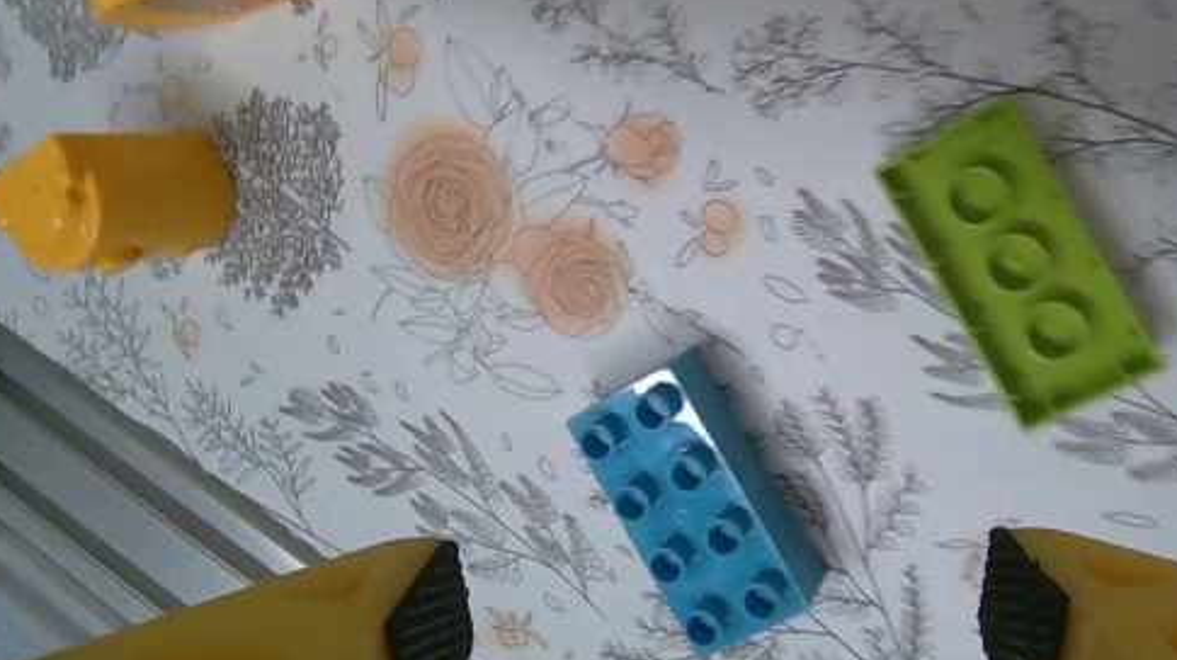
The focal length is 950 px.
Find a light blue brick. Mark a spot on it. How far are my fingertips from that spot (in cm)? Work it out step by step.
Where the fingertips would meet: at (725, 578), depth ≈ 9.3 cm
Light blue brick: at (695, 498), depth ≈ 21.6 cm
Forward = object depth - fingertip depth = 21.6 - 9.3 = 12.3 cm
Right of the fingertips ≈ -0.5 cm
Down from the fingertips ≈ 2.8 cm
Total distance = √(forward² + right² + down²) = √(12.3² + (-0.5)² + 2.8²) = 12.6 cm
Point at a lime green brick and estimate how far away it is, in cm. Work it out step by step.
Location: (1018, 260)
Opposite edges: (941, 130), (1098, 401)
Apparent size = √((1098 - 941)² + (401 - 130)²) = 313 px
Real size ≈ 6.4 cm
Depth = focal length · real size / apparent size = 950 · 6.4 / 313 = 19.4 cm
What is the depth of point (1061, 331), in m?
0.196
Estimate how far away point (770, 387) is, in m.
0.227
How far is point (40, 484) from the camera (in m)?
0.311
